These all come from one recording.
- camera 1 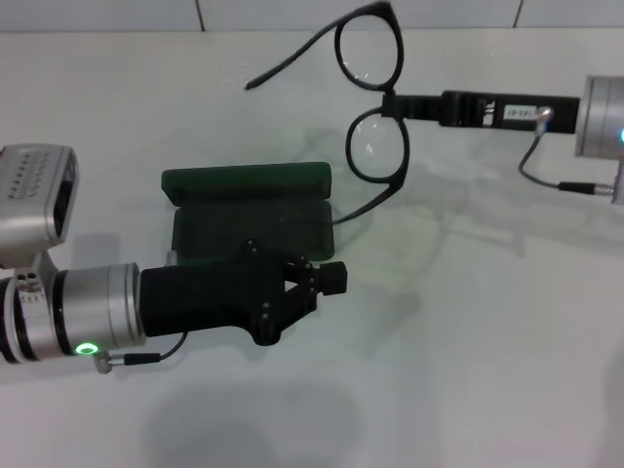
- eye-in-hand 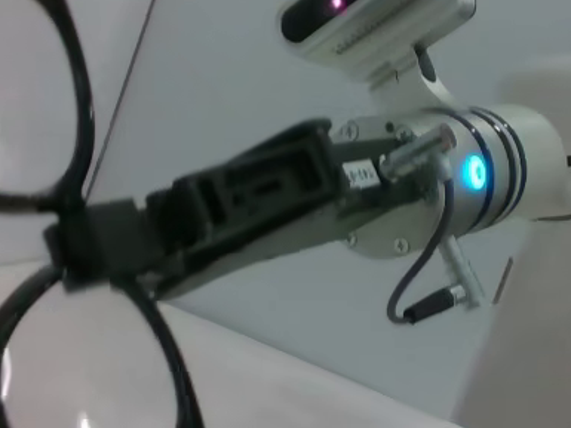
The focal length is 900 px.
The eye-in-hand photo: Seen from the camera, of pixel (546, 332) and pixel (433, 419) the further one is pixel (546, 332).
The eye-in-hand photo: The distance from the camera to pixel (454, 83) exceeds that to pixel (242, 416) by 0.135m.
